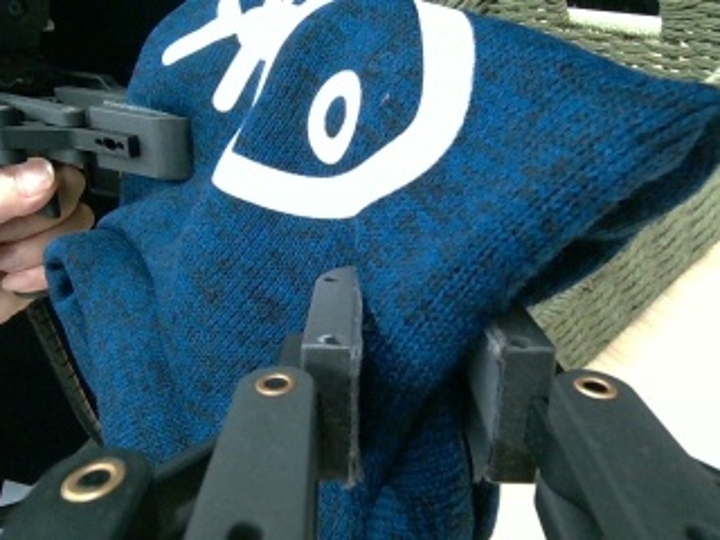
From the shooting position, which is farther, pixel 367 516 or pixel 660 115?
pixel 367 516

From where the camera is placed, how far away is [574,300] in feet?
0.813

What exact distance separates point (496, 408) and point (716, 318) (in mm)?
270

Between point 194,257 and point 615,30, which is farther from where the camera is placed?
point 615,30

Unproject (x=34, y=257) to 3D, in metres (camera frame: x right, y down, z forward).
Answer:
(-0.157, -0.006, 0.234)

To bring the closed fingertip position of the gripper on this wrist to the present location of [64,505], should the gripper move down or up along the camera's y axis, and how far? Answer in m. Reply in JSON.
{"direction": "down", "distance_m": 0.018}

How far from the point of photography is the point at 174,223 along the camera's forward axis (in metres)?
0.184

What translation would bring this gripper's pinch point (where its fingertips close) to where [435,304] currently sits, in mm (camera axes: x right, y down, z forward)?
(4, -1, -33)

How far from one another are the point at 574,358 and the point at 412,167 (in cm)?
22.8

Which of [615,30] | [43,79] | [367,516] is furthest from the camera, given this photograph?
[615,30]

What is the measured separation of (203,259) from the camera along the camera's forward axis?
0.450ft

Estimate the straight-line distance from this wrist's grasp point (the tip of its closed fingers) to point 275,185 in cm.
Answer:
4.4

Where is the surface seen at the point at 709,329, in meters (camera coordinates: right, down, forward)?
(0.196, 0.033, 0.273)

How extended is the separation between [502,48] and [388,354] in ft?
0.187

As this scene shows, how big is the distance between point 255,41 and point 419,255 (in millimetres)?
119

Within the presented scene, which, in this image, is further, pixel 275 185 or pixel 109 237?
pixel 109 237

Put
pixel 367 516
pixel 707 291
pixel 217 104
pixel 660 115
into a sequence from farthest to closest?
1. pixel 707 291
2. pixel 217 104
3. pixel 367 516
4. pixel 660 115

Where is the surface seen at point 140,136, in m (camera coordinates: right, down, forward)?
(-0.083, -0.050, 0.183)

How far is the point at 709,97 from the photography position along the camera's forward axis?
0.071m

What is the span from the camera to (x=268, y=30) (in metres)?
0.161

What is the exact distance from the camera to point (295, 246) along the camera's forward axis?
0.382 ft

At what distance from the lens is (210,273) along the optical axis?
0.440ft

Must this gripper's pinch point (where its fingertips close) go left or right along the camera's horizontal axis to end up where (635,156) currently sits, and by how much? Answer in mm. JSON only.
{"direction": "right", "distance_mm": 31}

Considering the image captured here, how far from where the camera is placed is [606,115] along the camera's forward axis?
0.071 meters

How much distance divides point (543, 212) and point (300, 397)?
44 millimetres

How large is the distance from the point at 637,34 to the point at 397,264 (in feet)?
1.152

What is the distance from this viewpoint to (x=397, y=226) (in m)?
0.091
